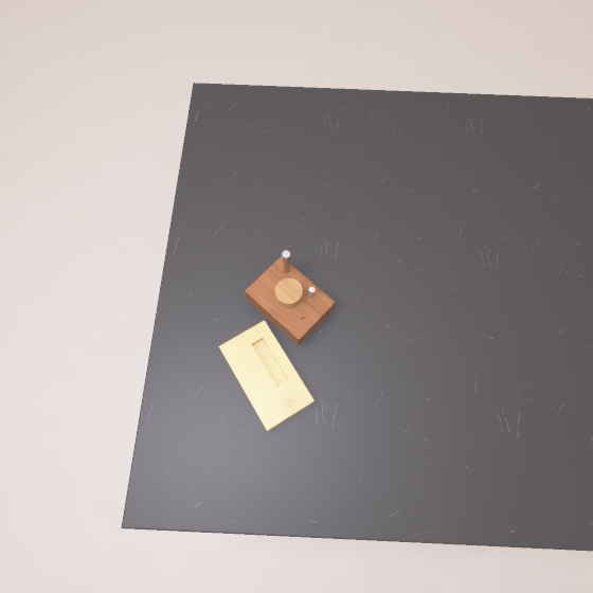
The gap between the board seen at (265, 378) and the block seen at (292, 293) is 0.7cm.
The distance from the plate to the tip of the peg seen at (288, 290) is 2.2cm.
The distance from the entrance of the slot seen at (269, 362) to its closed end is 0.9cm.
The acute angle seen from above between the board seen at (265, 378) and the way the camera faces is 33°.
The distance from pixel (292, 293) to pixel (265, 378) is 12.0cm.
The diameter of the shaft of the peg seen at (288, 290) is 3.7cm.
